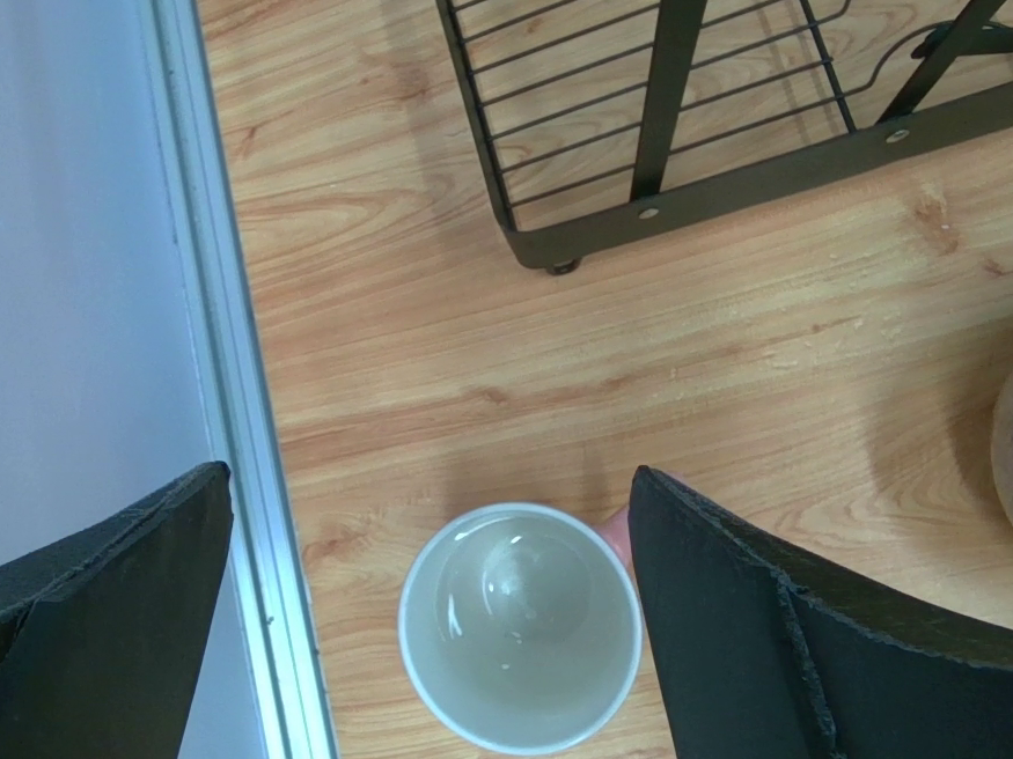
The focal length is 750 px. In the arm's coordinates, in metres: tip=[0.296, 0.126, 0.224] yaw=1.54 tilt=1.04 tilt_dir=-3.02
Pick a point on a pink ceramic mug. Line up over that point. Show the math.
Pink ceramic mug: pixel (521, 623)
Going straight down, the gripper lands at: (512, 499)
Gap right in the picture ≈ -0.009 m
Gap up in the picture ≈ -0.054 m
Picture right, in the arm's axes = (cos(yaw), sin(yaw)) = (cos(1.54), sin(1.54)) = (0.031, 1.000)
Picture up, in the arm's axes = (-sin(yaw), cos(yaw)) = (-1.000, 0.031)
Move = gap right × picture right + gap up × picture up = -0.009 × (0.031, 1.000) + (-0.054) × (-1.000, 0.031) = (0.054, -0.011) m
Target = tip + move = (0.296, 0.126) + (0.054, -0.011) = (0.350, 0.115) m
Distance to move = √(0.054² + (-0.011)²) = 0.055 m
Lined up before moving (within 0.02 m)? 0.055 ≥ 0.02, so no
